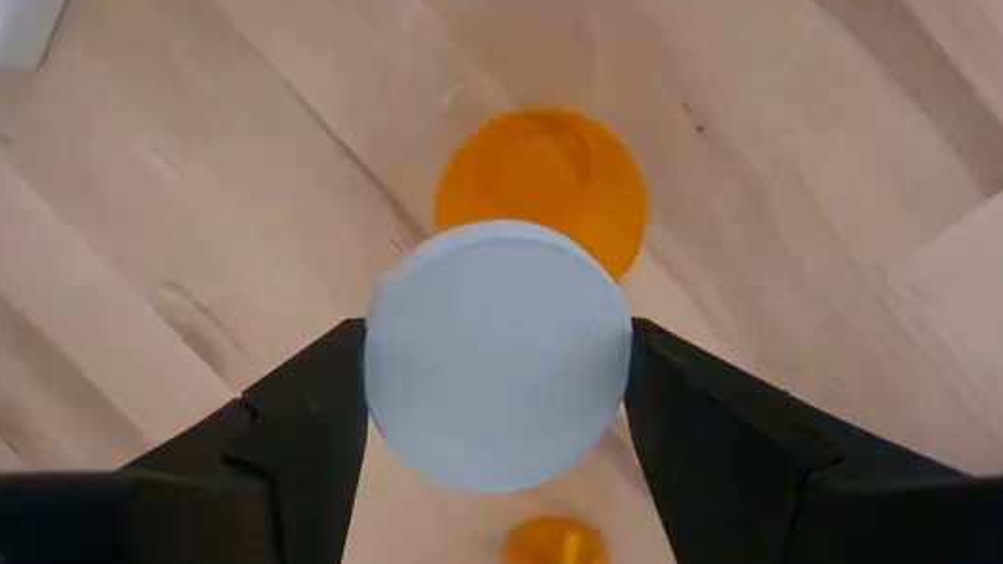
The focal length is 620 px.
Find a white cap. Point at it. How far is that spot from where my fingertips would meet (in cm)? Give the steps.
Where the fingertips would meet: at (503, 341), depth ≈ 10.9 cm
White cap: at (496, 347), depth ≈ 10.1 cm
Ahead = object depth - fingertip depth = 10.1 - 10.9 = -0.8 cm
Right of the fingertips ≈ -0.2 cm
Down from the fingertips ≈ 0.0 cm
Distance = √(ahead² + right² + down²) = √((-0.8)² + (-0.2)² + 0.0²) = 0.8 cm
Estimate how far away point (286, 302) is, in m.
0.206
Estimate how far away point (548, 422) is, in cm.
10.4
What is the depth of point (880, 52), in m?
0.166
